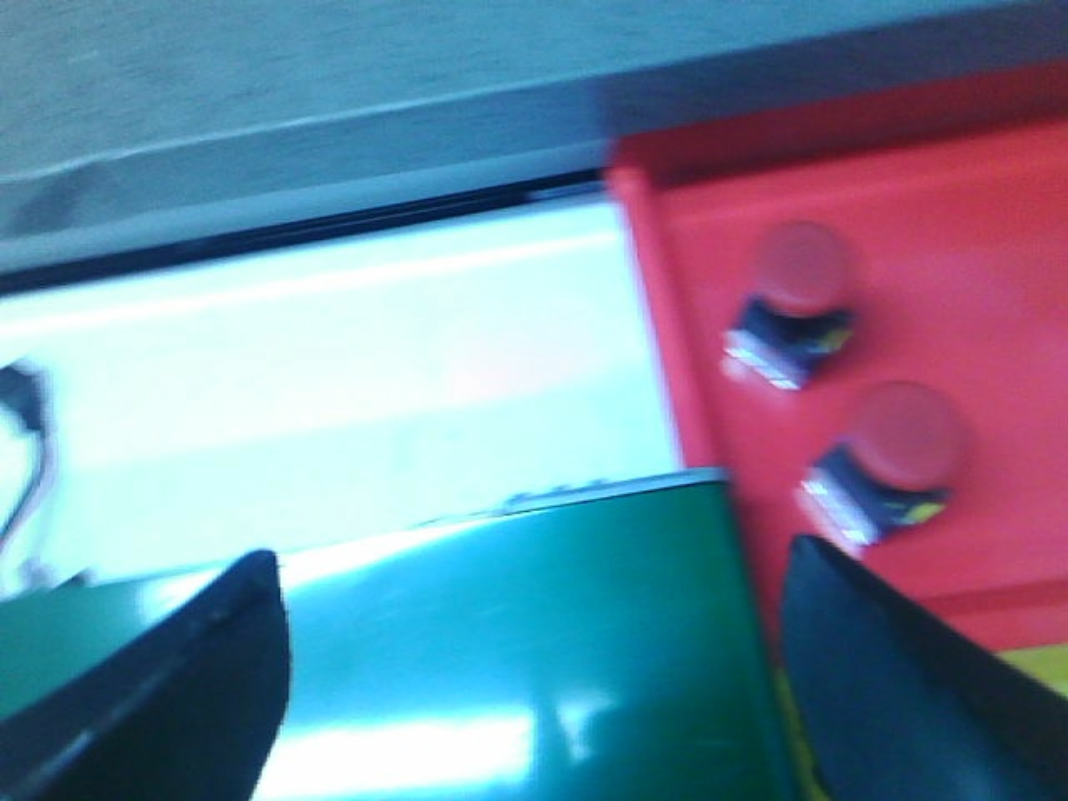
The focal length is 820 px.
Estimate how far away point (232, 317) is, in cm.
41.5
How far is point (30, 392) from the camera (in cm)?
40.1
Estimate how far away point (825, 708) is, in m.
0.100
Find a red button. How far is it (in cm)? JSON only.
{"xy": [803, 266], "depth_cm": 30.0}
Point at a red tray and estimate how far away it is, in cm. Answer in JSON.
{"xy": [955, 217], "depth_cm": 38.3}
